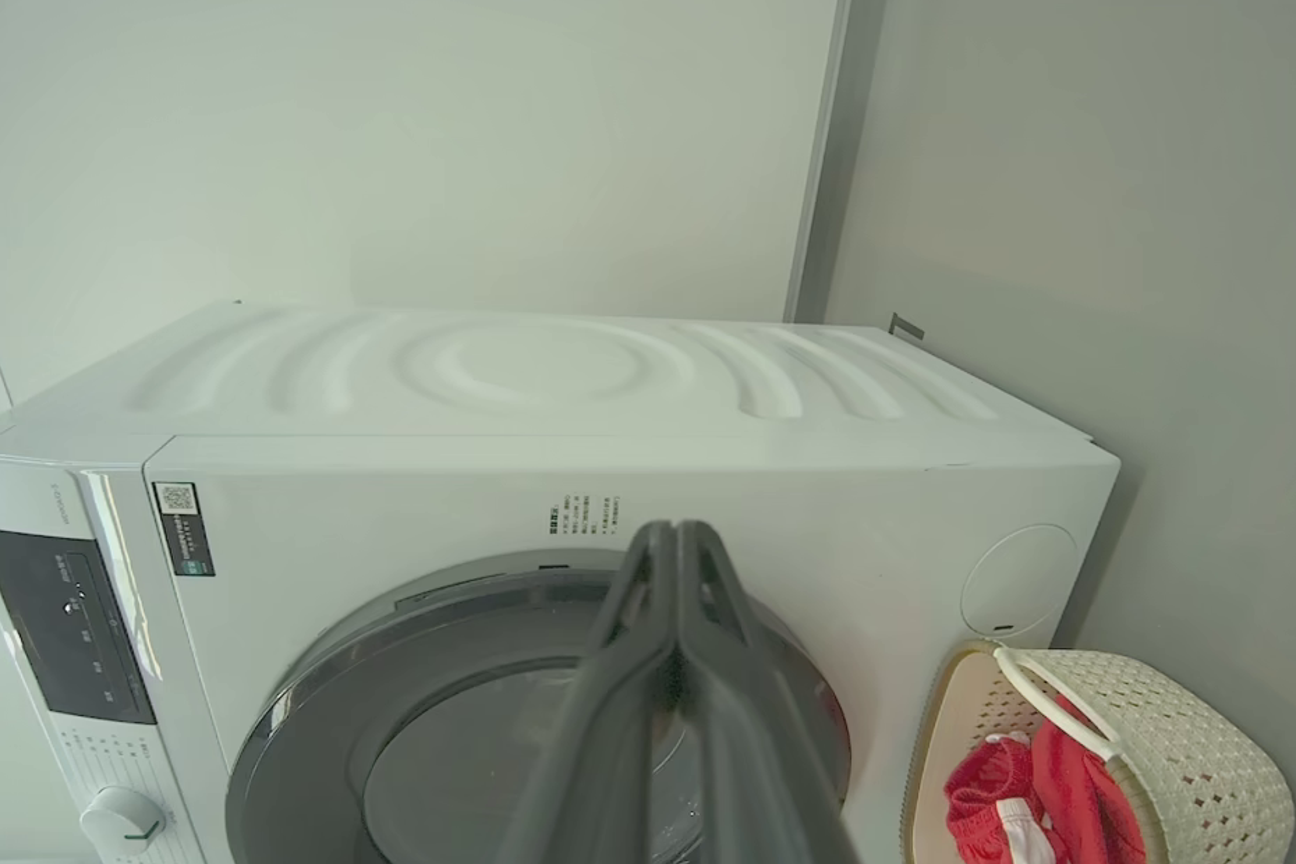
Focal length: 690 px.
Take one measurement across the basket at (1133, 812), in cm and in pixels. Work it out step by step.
Physical span ≈ 23.0 cm
Edges: (906, 812), (1292, 812)
Span in pixels = 1292 - 906 = 386 px
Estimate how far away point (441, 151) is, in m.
0.774
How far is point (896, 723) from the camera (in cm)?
48.2
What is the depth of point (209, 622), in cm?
37.8
